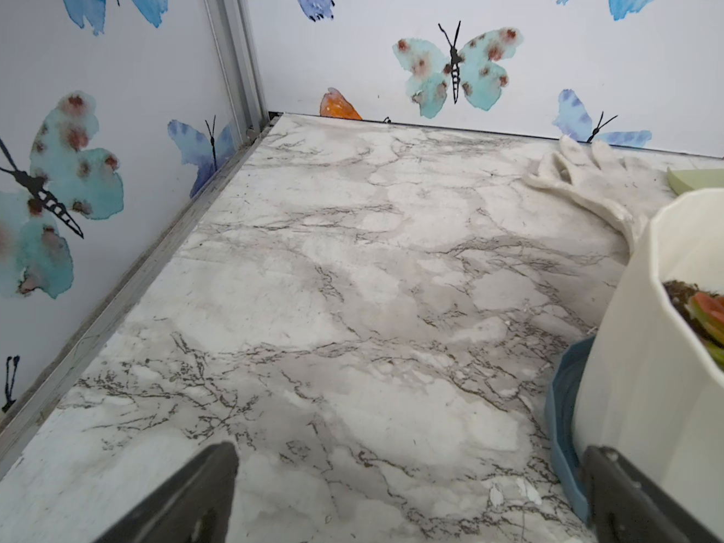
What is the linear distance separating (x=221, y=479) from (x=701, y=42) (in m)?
0.580

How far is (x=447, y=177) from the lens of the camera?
38.2cm

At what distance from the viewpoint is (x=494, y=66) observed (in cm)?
43.0

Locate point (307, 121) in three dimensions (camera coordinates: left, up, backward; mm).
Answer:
(66, 180, -475)

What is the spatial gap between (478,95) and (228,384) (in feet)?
1.397

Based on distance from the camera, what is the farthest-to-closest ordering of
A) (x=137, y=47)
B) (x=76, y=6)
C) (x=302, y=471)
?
(x=137, y=47) > (x=76, y=6) > (x=302, y=471)

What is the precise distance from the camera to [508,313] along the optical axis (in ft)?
0.858

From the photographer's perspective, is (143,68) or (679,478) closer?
(679,478)

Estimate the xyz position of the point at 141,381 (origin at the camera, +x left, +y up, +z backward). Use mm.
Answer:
(129, -61, -242)

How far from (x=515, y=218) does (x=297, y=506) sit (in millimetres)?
275

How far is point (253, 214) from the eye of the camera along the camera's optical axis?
0.347 m

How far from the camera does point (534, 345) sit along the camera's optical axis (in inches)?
9.55

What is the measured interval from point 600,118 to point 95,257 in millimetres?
574

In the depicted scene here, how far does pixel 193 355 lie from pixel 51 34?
0.770ft

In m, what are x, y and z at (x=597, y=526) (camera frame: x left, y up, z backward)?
(-0.055, -0.055, -0.081)

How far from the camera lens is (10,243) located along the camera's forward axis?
27.8 cm

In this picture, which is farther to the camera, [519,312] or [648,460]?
[519,312]

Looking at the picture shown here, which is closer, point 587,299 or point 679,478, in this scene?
point 679,478

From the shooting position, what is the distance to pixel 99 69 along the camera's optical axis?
31.9 cm

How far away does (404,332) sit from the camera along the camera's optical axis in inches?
10.02

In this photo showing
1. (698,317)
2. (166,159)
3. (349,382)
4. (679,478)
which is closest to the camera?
(679,478)

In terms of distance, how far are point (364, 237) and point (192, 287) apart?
0.135 meters

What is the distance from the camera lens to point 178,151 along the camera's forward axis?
1.367 feet
